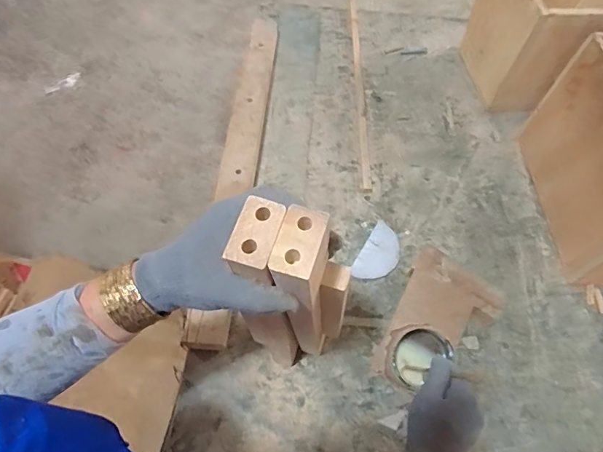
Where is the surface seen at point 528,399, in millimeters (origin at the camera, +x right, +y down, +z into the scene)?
(322, 246, 578)

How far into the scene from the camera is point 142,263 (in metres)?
0.31

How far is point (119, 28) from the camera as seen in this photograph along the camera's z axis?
215.3 cm

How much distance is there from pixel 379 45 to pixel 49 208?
1.43 meters

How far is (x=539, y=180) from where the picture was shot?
0.75 meters

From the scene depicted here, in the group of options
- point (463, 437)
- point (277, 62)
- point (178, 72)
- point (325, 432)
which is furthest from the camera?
point (178, 72)

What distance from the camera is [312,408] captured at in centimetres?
56.6

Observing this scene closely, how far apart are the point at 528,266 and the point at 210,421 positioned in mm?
554

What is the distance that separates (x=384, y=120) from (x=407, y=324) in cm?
42.9

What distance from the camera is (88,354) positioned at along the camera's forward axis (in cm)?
33.2

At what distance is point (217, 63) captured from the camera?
79.86 inches

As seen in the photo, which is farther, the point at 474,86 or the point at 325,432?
the point at 474,86

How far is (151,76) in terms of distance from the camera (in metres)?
2.05

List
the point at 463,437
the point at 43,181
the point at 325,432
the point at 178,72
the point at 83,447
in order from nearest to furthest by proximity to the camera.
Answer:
the point at 83,447, the point at 463,437, the point at 325,432, the point at 43,181, the point at 178,72

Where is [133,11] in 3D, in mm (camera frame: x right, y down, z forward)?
(-903, -1161, 2212)

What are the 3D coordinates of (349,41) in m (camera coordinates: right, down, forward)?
(0.113, -0.427, 0.931)

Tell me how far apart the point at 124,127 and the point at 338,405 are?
167.4 cm

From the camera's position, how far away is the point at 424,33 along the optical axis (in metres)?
0.98

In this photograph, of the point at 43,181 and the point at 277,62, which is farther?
the point at 43,181

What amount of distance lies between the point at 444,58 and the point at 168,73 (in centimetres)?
155.0

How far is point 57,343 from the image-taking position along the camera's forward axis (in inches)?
12.61

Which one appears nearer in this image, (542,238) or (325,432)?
(325,432)

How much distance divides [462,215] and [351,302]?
0.27m
